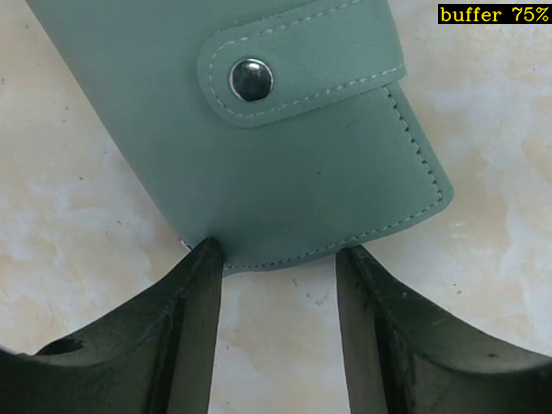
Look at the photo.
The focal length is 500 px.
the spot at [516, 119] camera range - 12.8cm.
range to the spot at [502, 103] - 12.6cm.
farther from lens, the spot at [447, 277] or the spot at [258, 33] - The spot at [447, 277].
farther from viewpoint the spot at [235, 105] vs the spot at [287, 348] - The spot at [287, 348].
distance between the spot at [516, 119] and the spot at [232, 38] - 7.6cm.
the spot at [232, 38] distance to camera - 10.9cm.
